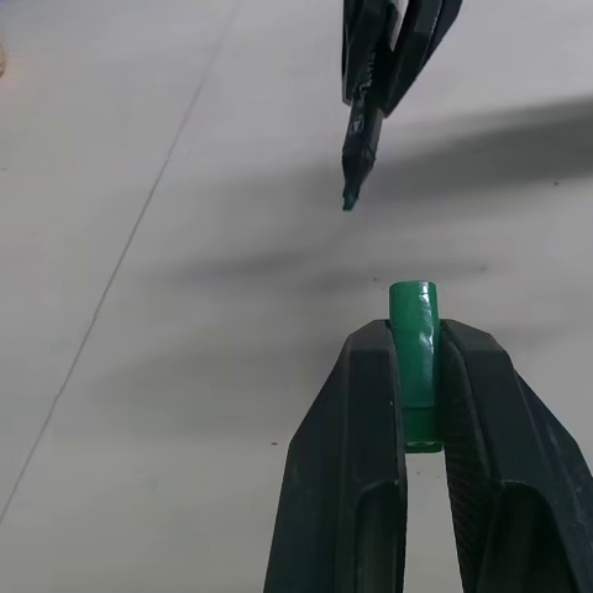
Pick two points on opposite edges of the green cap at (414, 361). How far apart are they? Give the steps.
True size ≈ 3.3 cm
Endpoints: (413, 280), (417, 451)
Size in the image = √((417 - 413)² + (451 - 280)²) = 171 px
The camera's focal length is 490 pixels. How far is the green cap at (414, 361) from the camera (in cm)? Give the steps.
Distance = focal length · true size / size in the image = 490 · 3.3 / 171 = 9.5 cm
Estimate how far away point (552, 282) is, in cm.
20.7
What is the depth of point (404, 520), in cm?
6.2
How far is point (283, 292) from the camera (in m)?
0.230
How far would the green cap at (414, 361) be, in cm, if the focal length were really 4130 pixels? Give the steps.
Distance = focal length · true size / size in the image = 4130 · 3.3 / 171 = 79.7 cm
